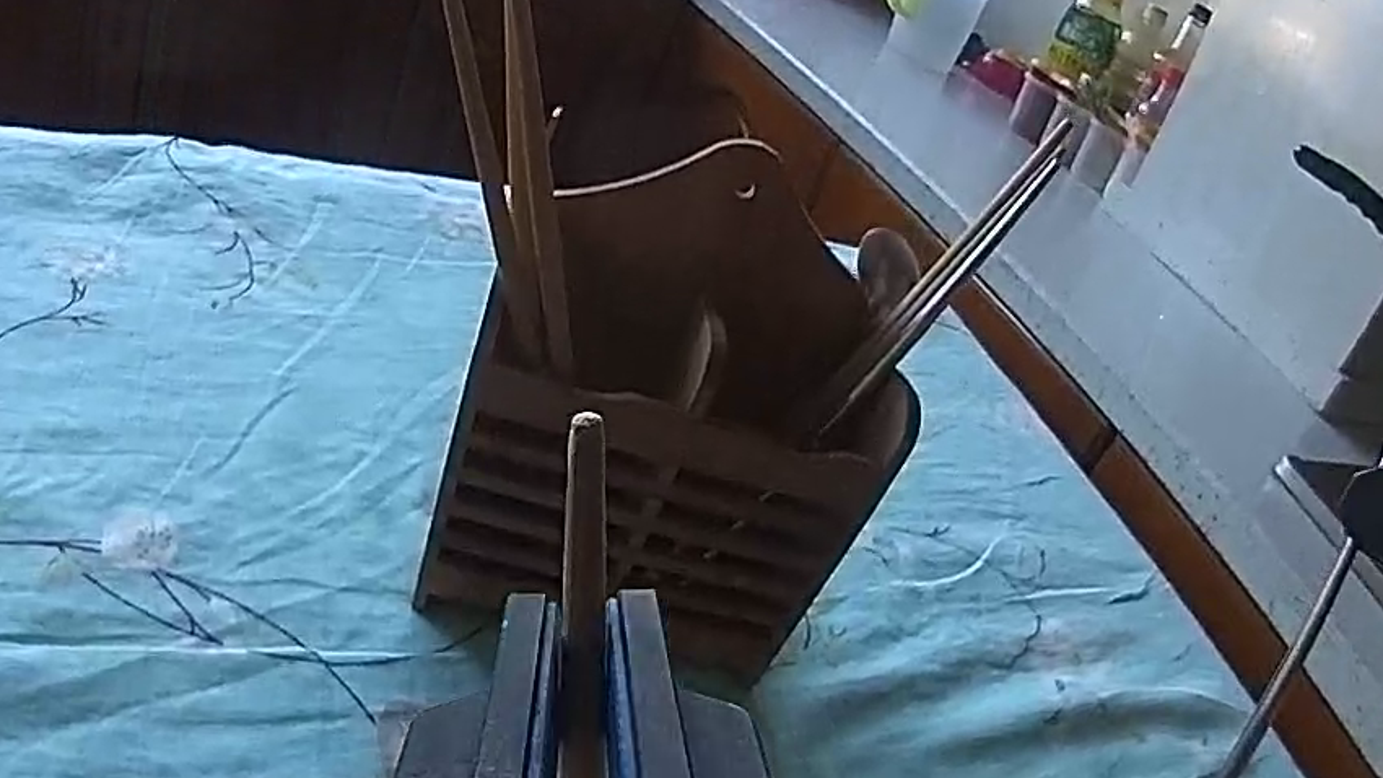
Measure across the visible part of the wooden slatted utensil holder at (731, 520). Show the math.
True size: about 14.3 cm
Opposite edges: (451, 442), (857, 536)
Size in the image = sqrt((857 - 451)^2 + (536 - 442)^2) = 417 px
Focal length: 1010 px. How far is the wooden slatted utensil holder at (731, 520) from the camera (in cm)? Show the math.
Distance from the camera = focal length * true size / size in the image = 1010 * 14.3 / 417 = 34.6 cm
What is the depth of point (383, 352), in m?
0.489
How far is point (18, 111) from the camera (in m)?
1.179
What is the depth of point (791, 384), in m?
0.360
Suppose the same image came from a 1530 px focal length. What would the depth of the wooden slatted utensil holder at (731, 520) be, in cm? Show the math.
Distance from the camera = focal length * true size / size in the image = 1530 * 14.3 / 417 = 52.5 cm
